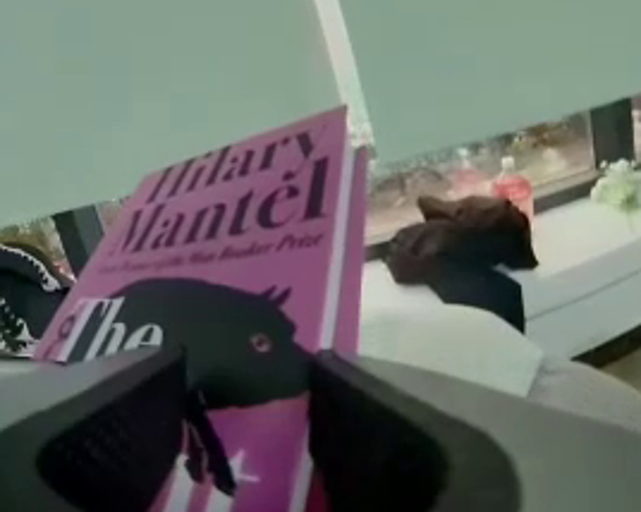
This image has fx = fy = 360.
How far from the camera would you say the point at [414, 175] is? Answer: 1100mm.
The point at [414, 175] to the book at [223, 218], how far? Answer: 1045mm.
Say how much deeper the book at [223, 218] sits than the point at [383, 367]. Answer: 43mm.
depth from camera for the point at [386, 223] Answer: 1089mm.
The point at [343, 348] vs the point at [290, 173], which is nearer the lens? Answer: The point at [343, 348].
Estimate the camera's range to the point at [436, 46]. Answer: 731mm.
